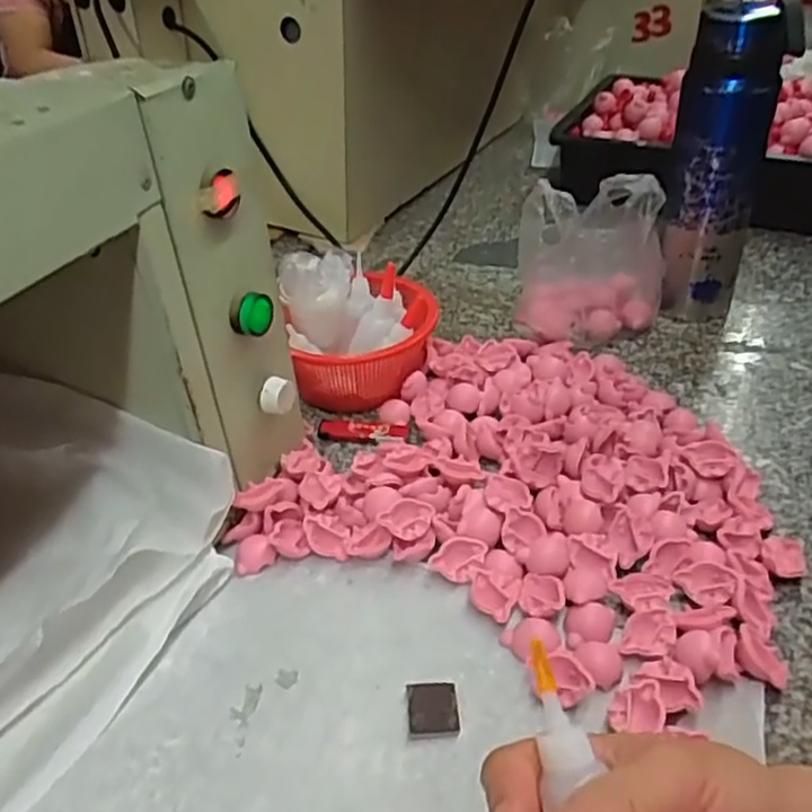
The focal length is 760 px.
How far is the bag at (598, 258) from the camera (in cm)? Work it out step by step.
Edges: (605, 179), (605, 342)
Physical size across the line of sight ~ 15.5 cm
Size in pixels = 342 - 179 = 163 px
Distance from the camera = focal length * physical size / size in pixels = 760 * 15.5 / 163 = 72.3 cm
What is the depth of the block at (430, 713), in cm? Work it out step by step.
Edges: (432, 682), (432, 737)
Physical size across the line of sight ~ 3.0 cm
Size in pixels = 737 - 682 = 55 px
Distance from the camera = focal length * physical size / size in pixels = 760 * 3.0 / 55 = 41.5 cm
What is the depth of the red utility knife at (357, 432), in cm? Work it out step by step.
Edges: (317, 428), (408, 434)
Physical size across the line of sight ~ 7.5 cm
Size in pixels = sqrt((408 - 317)**2 + (434 - 428)**2) = 91 px
Distance from the camera = focal length * physical size / size in pixels = 760 * 7.5 / 91 = 62.6 cm
